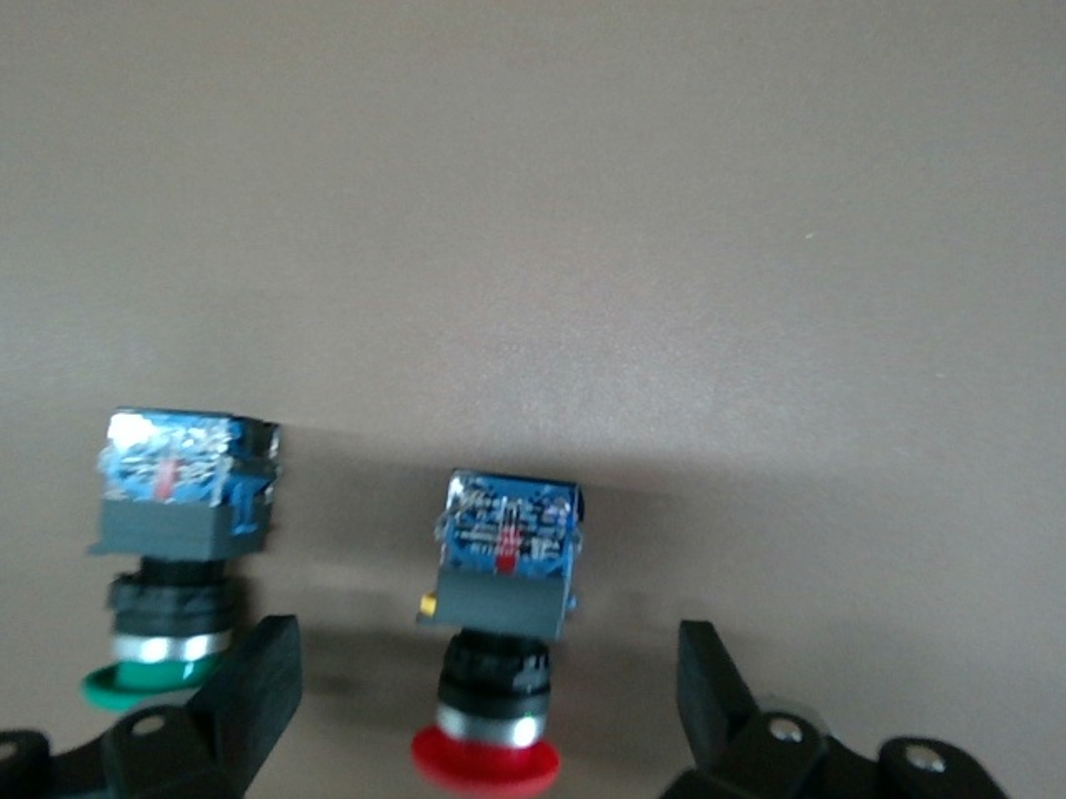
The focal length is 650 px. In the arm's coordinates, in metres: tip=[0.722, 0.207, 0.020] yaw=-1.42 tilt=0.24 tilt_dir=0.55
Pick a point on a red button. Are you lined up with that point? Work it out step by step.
Red button: pixel (497, 666)
Where the gripper would land: (494, 636)
Offset right in the image ≈ 0.001 m
Offset up in the image ≈ -0.006 m
Image right, in the arm's axes = (cos(yaw), sin(yaw)) = (cos(-1.42), sin(-1.42)) = (0.150, -0.989)
Image up, in the arm's axes = (-sin(yaw), cos(yaw)) = (0.989, 0.150)
Move = offset right × image right + offset up × image up = 0.001 × (0.150, -0.989) + (-0.006) × (0.989, 0.150) = (-0.006, -0.002) m
Goal = tip + move = (0.722, 0.207) + (-0.006, -0.002) = (0.716, 0.205) m
Length of the move = √((-0.006)² + (-0.002)²) = 0.006 m
Lined up (within 0.02 m)? 0.006 < 0.02, so yes
